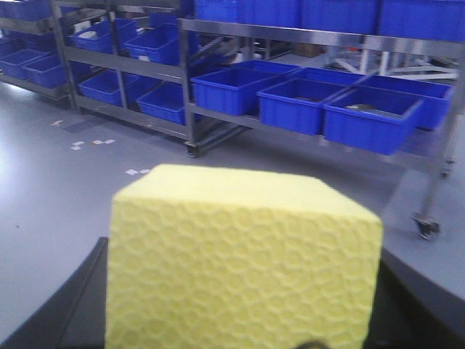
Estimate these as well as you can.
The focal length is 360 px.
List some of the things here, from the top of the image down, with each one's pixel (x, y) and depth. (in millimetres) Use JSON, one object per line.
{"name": "blue plastic bin", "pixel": [346, 16], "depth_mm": 1559}
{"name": "blue plastic bin", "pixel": [441, 19], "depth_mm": 1388}
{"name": "blue plastic bin", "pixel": [126, 30], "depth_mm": 2593}
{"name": "blue plastic bin", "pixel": [160, 44], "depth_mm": 2550}
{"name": "blue plastic bin", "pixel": [12, 65], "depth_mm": 3146}
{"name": "blue plastic bin", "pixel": [266, 66], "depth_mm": 2421}
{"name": "blue plastic bin", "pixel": [49, 72], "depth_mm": 2914}
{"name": "blue plastic bin", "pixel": [338, 77], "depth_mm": 2164}
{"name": "blue plastic bin", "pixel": [104, 86], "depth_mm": 2976}
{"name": "blue plastic bin", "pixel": [231, 91], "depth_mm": 1901}
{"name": "blue plastic bin", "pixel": [437, 97], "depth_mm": 1926}
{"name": "blue plastic bin", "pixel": [166, 102], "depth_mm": 2648}
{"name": "blue plastic bin", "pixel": [296, 105], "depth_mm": 1707}
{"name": "blue plastic bin", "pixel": [357, 129], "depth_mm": 1582}
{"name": "metal shelving rack", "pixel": [434, 154], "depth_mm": 1528}

